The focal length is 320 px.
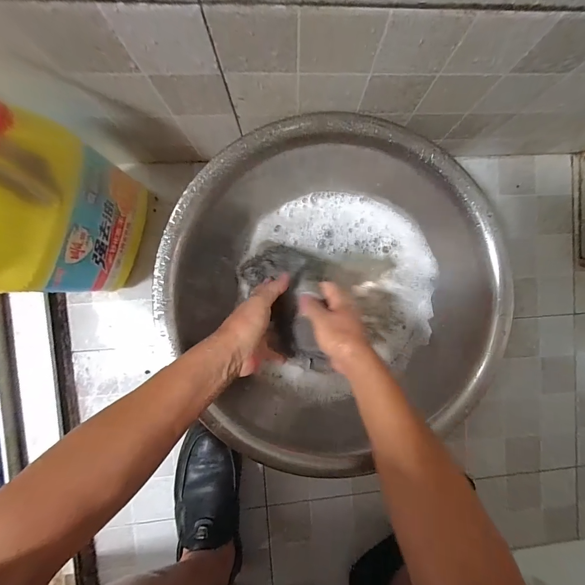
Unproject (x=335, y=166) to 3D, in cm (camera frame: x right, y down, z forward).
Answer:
(7.4, -20.4, 51.9)

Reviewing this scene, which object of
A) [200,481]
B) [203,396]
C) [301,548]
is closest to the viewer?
[203,396]

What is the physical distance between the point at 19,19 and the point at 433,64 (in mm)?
354

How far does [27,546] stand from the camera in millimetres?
241

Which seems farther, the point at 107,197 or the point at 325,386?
the point at 325,386

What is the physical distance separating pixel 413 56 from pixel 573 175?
0.456m

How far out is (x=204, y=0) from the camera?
0.849ft

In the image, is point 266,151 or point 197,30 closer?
point 197,30

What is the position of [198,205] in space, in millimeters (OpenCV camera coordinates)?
(-113, -107, 411)

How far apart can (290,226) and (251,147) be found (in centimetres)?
15.2

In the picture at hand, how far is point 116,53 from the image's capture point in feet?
1.014

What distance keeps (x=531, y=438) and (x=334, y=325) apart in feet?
1.608

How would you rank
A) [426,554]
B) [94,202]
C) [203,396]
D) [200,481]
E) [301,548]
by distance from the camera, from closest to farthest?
[426,554] < [203,396] < [94,202] < [200,481] < [301,548]

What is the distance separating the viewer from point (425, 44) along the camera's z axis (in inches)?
11.63

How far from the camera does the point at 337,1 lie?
0.256m

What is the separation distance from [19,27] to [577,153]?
0.774m

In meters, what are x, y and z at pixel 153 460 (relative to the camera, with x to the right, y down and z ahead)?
(-0.132, 0.163, 0.311)

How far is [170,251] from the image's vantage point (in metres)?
0.403

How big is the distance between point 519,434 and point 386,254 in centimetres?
42.9

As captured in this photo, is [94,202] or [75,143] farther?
[94,202]

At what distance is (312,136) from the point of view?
0.409m

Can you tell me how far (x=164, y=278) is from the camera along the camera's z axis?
0.403 m

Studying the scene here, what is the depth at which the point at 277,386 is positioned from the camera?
53.2 cm
